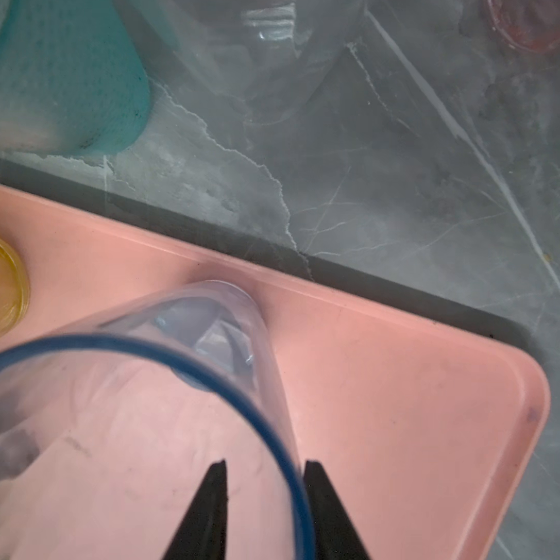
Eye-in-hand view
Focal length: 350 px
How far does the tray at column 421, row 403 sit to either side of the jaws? It's 98 millimeters to the right.
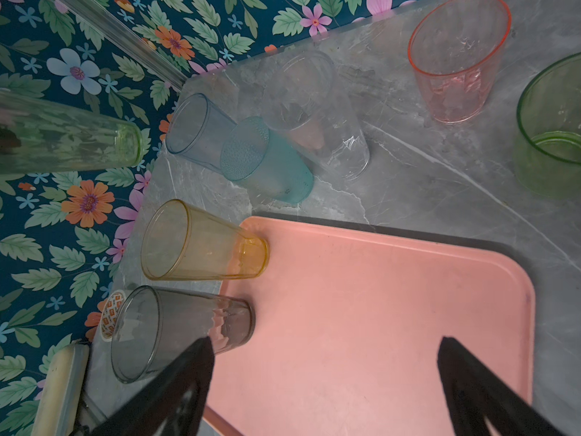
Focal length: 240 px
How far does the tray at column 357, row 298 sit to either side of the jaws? It's 43 millimeters to the right.
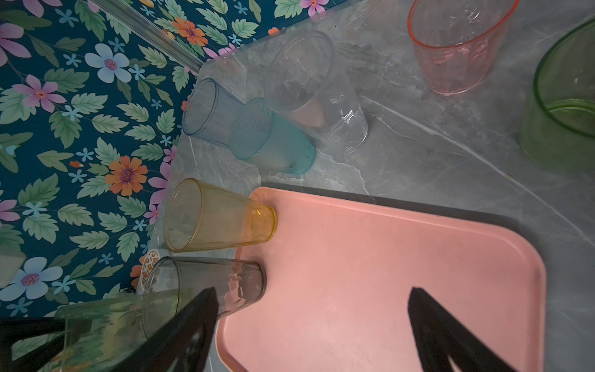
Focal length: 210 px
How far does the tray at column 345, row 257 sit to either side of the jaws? It's 49 millimeters to the right.
